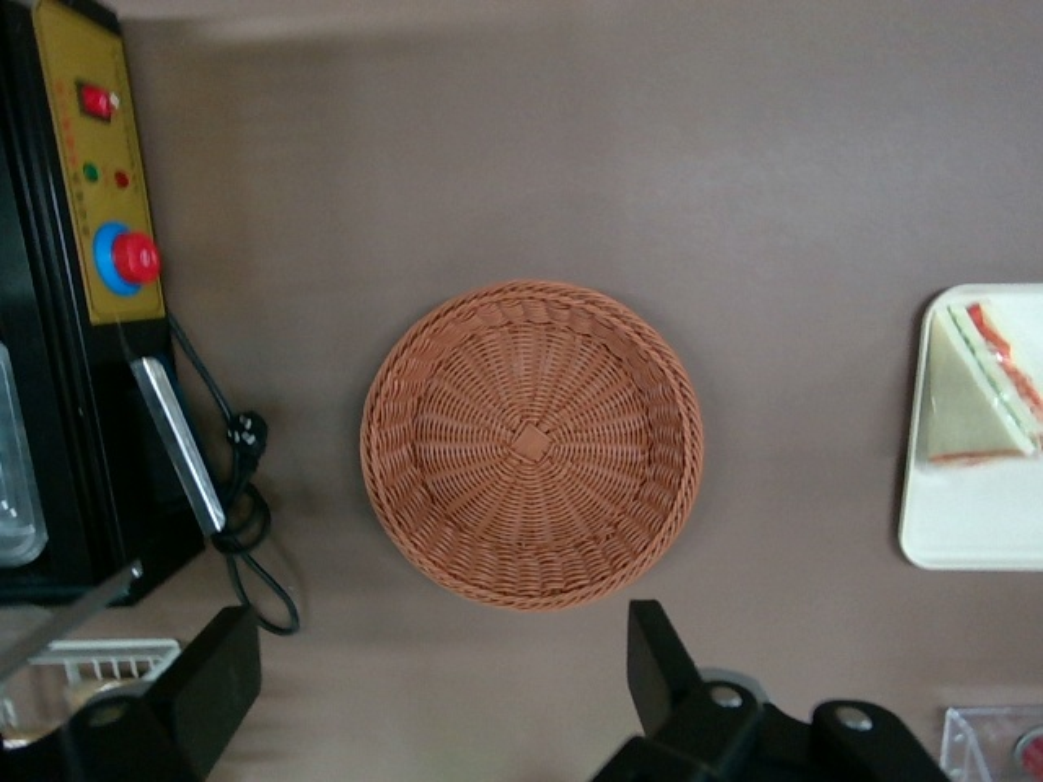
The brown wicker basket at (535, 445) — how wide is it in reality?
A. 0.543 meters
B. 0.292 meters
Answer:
B. 0.292 meters
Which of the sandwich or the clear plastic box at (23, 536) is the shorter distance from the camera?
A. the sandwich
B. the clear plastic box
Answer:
B. the clear plastic box
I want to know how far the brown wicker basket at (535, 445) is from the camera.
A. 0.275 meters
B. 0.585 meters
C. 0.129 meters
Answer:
B. 0.585 meters
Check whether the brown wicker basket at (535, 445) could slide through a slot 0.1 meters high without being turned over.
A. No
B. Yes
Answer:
B. Yes
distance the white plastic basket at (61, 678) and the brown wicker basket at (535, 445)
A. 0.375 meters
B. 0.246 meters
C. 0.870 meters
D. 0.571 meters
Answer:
D. 0.571 meters
